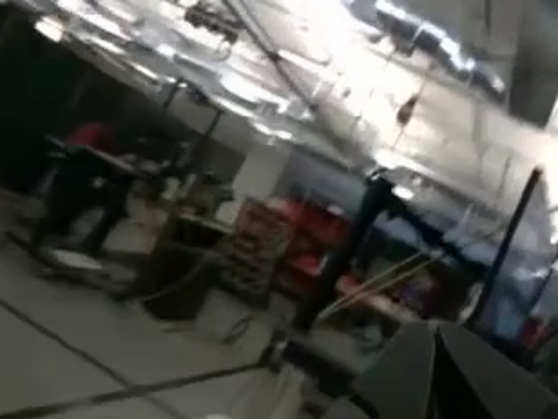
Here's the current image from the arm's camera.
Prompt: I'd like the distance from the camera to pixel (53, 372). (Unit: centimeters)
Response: 252.6 cm

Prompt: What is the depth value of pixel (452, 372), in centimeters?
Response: 8.3 cm

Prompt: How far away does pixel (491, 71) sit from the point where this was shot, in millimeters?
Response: 4091 mm

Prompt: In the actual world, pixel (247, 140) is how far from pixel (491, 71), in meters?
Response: 1.997 m

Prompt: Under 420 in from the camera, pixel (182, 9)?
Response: Yes

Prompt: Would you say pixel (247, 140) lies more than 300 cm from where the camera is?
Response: Yes

